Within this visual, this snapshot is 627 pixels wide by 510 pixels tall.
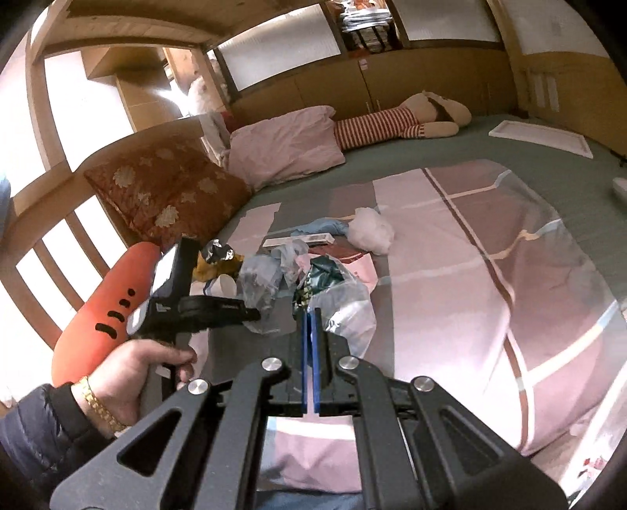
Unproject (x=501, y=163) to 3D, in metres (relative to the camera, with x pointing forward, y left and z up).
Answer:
(0.497, -0.549, 0.266)

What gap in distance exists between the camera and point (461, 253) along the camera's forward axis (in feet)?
1.03

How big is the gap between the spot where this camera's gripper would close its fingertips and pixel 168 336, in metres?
0.18

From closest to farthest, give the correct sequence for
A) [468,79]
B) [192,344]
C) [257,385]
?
1. [257,385]
2. [192,344]
3. [468,79]

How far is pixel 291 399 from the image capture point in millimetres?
68

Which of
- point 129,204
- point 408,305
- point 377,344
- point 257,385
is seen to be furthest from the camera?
point 129,204

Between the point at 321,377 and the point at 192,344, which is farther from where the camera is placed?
the point at 192,344

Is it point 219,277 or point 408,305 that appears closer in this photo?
point 408,305

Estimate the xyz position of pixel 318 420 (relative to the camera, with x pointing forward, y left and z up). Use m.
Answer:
(0.203, -0.007, -0.167)

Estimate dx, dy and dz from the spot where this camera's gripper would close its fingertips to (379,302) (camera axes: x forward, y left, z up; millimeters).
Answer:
(176, -89, -26)

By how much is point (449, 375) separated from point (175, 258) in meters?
0.32

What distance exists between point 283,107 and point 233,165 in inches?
24.29

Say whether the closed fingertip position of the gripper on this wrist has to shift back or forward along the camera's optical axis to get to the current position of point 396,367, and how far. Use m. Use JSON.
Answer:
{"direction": "forward", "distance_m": 0.094}

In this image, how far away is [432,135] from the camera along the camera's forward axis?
0.83 metres

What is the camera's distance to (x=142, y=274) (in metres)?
0.49

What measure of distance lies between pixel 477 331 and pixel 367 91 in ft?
4.53

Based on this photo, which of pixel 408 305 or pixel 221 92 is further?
pixel 221 92

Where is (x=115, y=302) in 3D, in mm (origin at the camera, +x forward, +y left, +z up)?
(385, 421, -102)

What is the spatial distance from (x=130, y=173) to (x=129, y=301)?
15.39 inches

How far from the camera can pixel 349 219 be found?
0.51 meters

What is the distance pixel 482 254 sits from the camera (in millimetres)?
294

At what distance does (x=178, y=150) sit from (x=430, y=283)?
0.86 m

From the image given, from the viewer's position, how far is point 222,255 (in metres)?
0.42

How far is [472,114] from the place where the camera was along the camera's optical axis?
104.6 cm

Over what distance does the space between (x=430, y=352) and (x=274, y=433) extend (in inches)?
7.43

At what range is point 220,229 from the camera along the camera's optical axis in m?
0.72

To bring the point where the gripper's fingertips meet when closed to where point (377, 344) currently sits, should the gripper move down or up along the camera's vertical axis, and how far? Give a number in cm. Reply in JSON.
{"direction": "down", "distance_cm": 6.6}
